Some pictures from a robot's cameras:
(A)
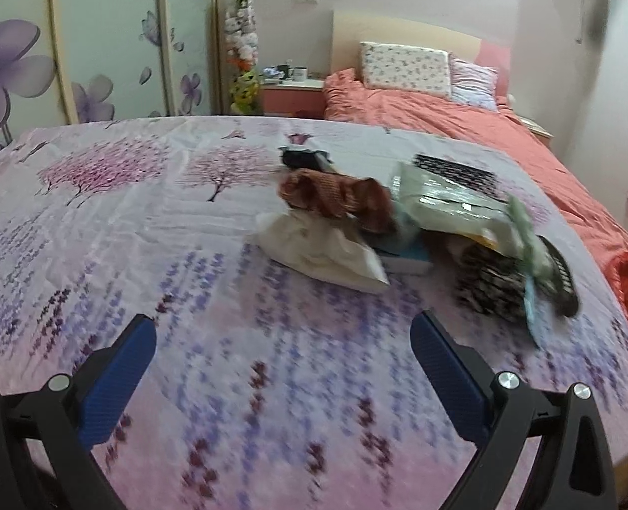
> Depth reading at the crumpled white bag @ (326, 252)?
22.7 cm
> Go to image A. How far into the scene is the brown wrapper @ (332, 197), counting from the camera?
21.1 cm
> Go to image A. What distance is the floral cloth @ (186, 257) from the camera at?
24.9 cm
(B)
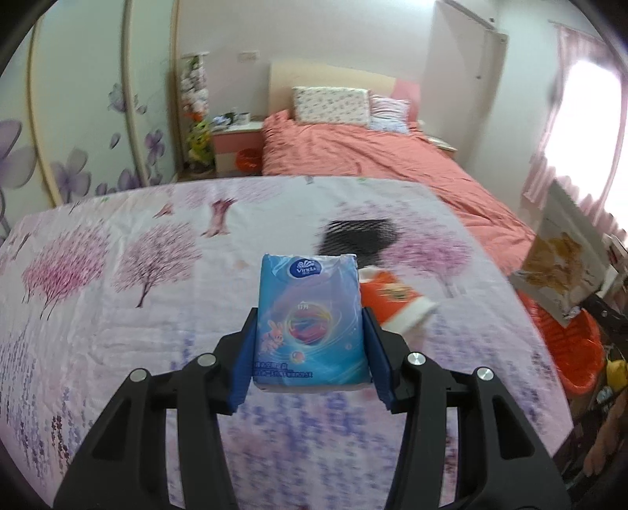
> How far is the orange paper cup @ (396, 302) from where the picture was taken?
20.0 cm
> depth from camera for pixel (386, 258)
30.4 cm
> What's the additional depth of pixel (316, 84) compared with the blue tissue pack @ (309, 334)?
162.0 cm
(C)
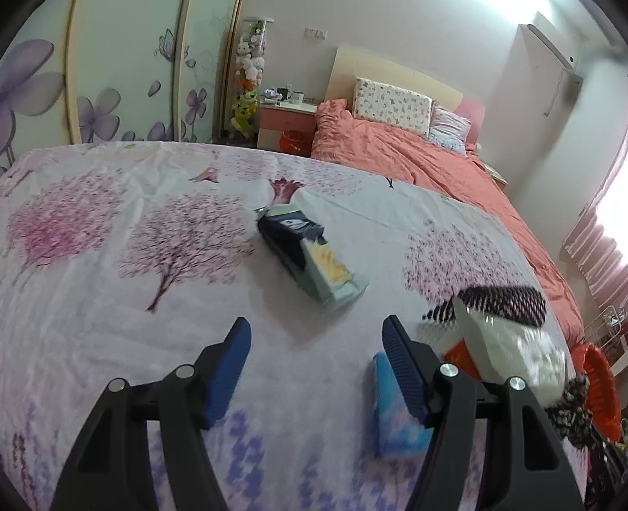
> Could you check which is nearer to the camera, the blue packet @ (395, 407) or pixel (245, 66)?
the blue packet @ (395, 407)
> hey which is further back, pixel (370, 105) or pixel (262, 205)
pixel (370, 105)
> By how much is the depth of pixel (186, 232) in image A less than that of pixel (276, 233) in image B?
5.0 cm
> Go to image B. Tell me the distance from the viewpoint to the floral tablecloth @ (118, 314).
19.7 cm
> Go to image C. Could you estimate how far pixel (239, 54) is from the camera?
141.2 cm
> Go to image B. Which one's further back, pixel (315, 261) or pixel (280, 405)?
pixel (280, 405)
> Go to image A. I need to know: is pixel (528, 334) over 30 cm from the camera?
no
